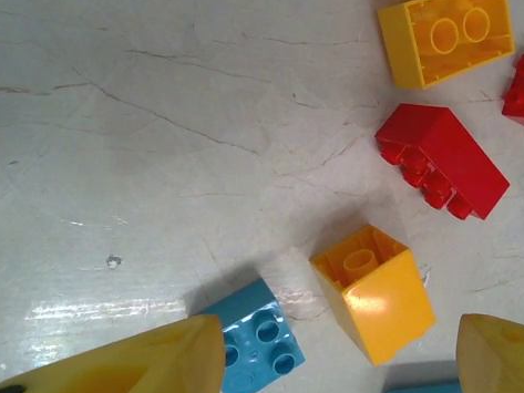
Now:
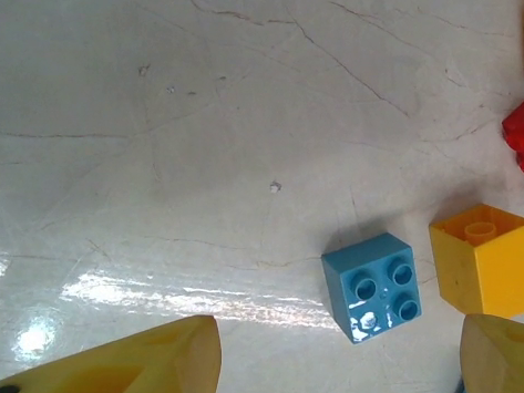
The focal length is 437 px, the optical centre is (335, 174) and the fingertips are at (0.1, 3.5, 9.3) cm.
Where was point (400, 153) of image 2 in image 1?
[257, 194]
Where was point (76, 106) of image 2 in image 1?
out of view
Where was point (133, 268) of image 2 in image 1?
out of view
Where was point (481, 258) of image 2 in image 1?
[355, 297]
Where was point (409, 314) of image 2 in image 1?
[285, 368]
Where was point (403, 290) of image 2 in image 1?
[276, 343]
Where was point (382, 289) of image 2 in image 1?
[250, 348]
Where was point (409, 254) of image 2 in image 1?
[274, 306]
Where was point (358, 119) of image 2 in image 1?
[196, 170]
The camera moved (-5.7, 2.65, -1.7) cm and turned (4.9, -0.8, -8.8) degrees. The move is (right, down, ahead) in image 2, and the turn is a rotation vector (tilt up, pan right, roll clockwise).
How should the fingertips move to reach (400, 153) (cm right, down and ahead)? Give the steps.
Match in image 1: (257, 194)
Lens distortion: small
Corrected for the turn = (257, 194) rotated by (-4.9, 0.8, 8.8) degrees = (258, 220)
Parallax in x = 258 − 400 = -142 px
Pixels from centre = 258 − 335 = -77 px
Depth = (focal length × move right − pixels from centre × move ahead) ÷ parallax = (437 × (-5.7) − (-77) × (-1.7)) ÷ (-142) = (-2490.9 − 130.9) ÷ (-142) = -2621.8 ÷ (-142) = 18.5 cm
Right of the camera = (x − centre x) × depth ÷ focal length = (400 − 335) × 18.5 ÷ 437 = 2.8 cm
Down from the camera = (y − centre y) × depth ÷ focal length = (153 − 174) × 18.5 ÷ 437 = -0.9 cm
Offset = (right, down, depth) − fingertips = (2.8, -0.9, 18.5) − (0.1, 3.5, 9.3) = (2.7, -4.4, 9.2) cm
Between the fingers? no
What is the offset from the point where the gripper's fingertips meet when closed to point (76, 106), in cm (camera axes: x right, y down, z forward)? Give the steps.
Match in image 1: out of view, so can't triangulate
Estimated depth ≈ 13.6 cm
Right of the camera = (x − centre x) × depth ÷ focal length = (76 − 335) × 13.6 ÷ 437 = -8.1 cm
Down from the camera = (y − centre y) × depth ÷ focal length = (106 − 174) × 13.6 ÷ 437 = -2.1 cm
Offset = (right, down, depth) − fingertips = (-8.1, -2.1, 13.6) − (0.1, 3.5, 9.3) = (-8.2, -5.6, 4.3) cm
Between the fingers? no
